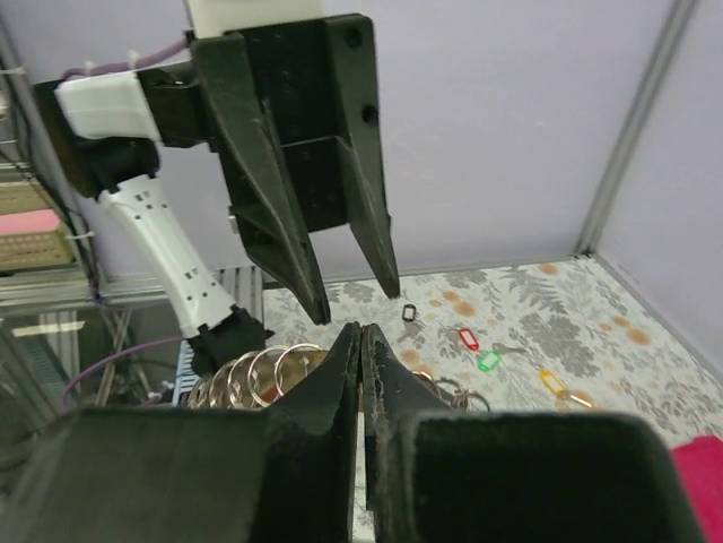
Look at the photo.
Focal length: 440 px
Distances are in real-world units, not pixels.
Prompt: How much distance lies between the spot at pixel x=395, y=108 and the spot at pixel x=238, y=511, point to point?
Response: approximately 77.4 cm

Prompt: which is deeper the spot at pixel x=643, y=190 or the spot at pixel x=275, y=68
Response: the spot at pixel x=643, y=190

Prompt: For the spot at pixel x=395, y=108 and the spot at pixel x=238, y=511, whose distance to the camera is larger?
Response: the spot at pixel x=395, y=108

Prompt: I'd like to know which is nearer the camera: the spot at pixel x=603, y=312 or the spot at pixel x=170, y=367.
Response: the spot at pixel x=170, y=367

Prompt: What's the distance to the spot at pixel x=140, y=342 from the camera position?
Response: approximately 74.9 cm

